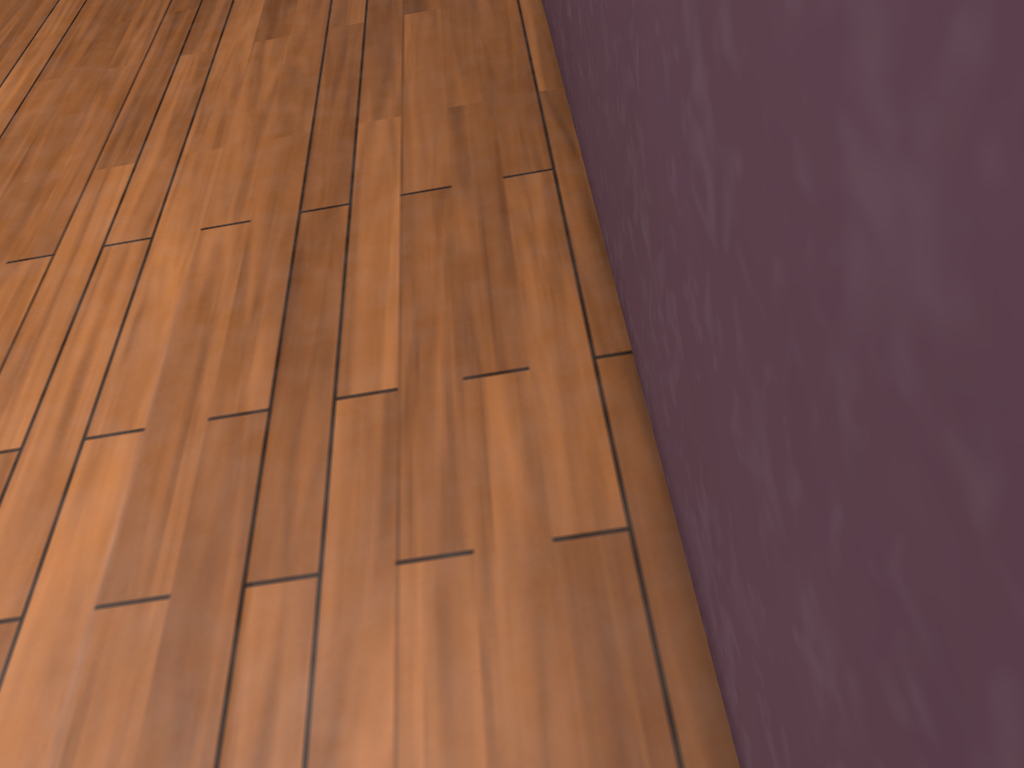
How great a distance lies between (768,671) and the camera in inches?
16.10

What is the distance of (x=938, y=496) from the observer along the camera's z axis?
0.625ft

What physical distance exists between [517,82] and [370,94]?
238mm

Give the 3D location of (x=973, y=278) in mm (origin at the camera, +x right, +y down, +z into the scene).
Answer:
(95, -22, 160)

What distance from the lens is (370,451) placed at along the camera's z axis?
77.5cm

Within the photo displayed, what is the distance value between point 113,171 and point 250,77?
0.962 ft

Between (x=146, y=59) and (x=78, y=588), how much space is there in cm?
110.4

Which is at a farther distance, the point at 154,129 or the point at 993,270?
the point at 154,129

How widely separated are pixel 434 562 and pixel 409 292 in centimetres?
35.9

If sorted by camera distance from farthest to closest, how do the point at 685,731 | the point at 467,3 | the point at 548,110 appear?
the point at 467,3, the point at 548,110, the point at 685,731

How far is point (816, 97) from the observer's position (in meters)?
0.226

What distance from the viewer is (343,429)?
0.799m

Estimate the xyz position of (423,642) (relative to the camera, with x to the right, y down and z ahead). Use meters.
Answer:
(-0.073, 0.213, 0.640)

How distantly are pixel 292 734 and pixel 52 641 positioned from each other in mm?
254

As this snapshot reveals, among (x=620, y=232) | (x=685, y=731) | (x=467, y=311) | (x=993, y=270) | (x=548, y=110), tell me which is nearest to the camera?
(x=993, y=270)

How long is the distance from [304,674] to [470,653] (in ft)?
0.454

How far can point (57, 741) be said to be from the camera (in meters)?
0.629

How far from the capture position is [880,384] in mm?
214

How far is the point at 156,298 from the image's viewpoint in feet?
3.215

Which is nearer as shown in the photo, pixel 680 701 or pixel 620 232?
pixel 680 701

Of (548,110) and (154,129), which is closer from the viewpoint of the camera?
(548,110)

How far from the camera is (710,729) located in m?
0.567

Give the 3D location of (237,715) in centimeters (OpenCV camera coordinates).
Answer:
(-22.0, 26.6, 62.2)
